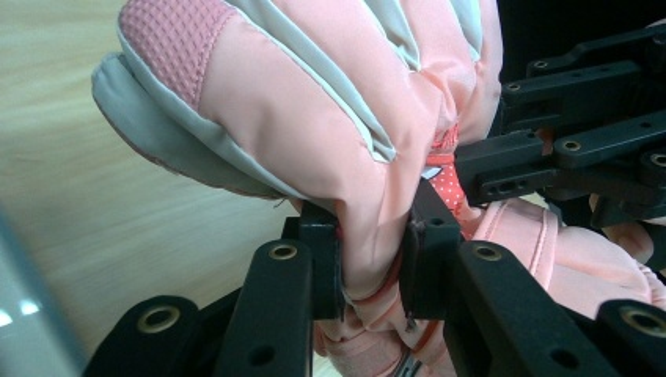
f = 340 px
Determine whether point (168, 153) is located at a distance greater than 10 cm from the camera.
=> nope
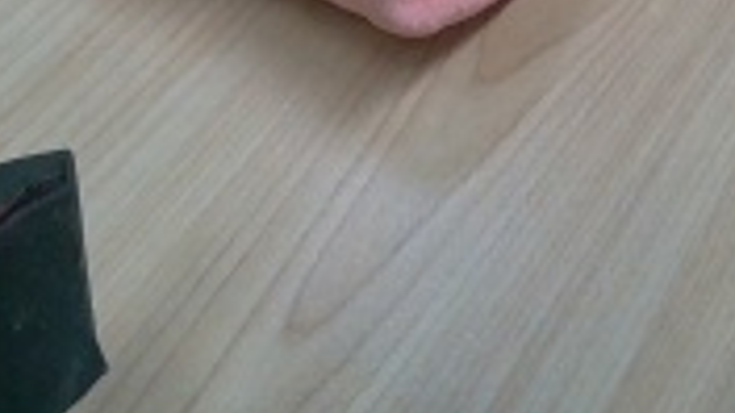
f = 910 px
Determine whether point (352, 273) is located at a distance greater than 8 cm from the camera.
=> yep
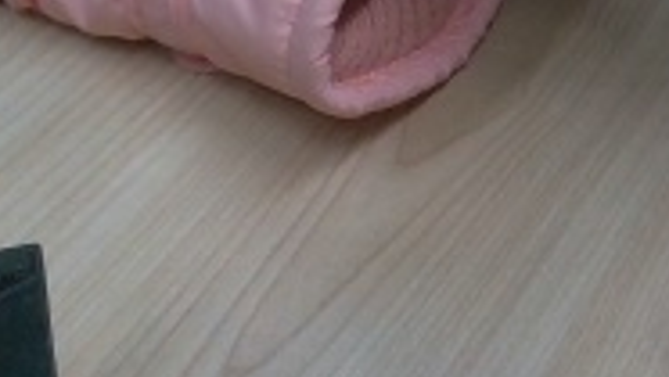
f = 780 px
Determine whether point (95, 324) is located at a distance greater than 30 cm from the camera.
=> nope
